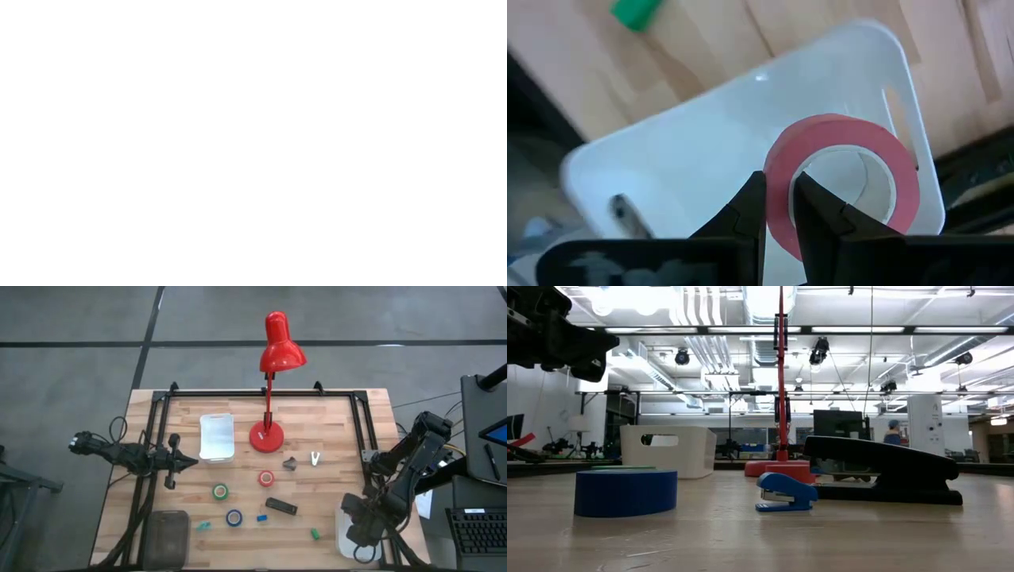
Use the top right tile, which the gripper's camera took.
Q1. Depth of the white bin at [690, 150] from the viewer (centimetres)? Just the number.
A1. 23

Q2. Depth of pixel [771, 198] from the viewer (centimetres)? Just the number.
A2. 10

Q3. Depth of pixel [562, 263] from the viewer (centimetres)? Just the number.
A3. 4

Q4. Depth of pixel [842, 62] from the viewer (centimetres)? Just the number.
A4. 20

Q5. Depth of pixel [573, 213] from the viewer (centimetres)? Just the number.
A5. 50

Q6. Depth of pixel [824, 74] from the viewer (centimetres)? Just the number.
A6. 20

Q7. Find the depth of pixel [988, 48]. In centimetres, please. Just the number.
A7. 19

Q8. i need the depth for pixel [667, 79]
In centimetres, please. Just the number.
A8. 21

